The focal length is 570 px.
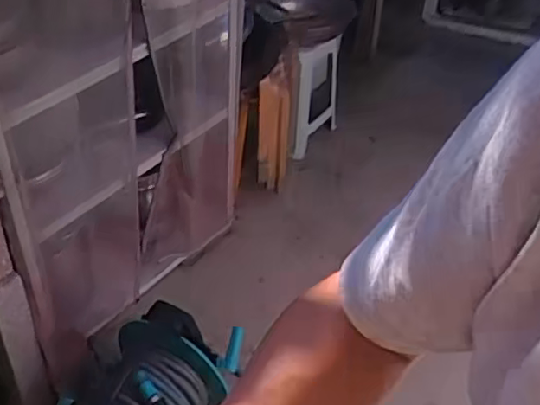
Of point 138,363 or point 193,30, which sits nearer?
point 138,363

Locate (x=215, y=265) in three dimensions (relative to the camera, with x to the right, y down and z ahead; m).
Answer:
(-0.166, 0.182, 1.683)

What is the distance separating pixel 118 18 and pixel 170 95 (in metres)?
0.358

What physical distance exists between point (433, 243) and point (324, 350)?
0.428ft

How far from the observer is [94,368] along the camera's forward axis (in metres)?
1.404

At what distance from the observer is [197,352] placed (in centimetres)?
125.0

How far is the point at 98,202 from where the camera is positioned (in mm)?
1351

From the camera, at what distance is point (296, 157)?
2265 millimetres

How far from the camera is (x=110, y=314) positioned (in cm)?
145.4

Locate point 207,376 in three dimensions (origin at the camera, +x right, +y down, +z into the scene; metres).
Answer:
(-0.145, 0.378, 1.276)

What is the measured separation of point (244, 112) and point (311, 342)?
1461mm

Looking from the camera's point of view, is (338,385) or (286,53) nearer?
(338,385)

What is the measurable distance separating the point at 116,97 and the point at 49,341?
2.004 feet

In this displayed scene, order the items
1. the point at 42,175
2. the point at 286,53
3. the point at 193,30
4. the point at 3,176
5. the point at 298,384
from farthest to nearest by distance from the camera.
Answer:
the point at 286,53 > the point at 193,30 > the point at 42,175 > the point at 3,176 > the point at 298,384

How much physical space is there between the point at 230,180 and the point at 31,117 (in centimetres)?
86.5

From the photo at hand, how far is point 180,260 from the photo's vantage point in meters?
1.647

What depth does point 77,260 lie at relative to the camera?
135.5 cm

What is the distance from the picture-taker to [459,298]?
287mm

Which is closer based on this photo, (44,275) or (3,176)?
(3,176)

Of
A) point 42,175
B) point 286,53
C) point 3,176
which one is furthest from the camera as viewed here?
point 286,53

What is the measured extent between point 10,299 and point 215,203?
2.820ft

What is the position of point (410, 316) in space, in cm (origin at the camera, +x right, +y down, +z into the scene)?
(6.4, 5.5, 31.4)

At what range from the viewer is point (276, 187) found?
201.7cm
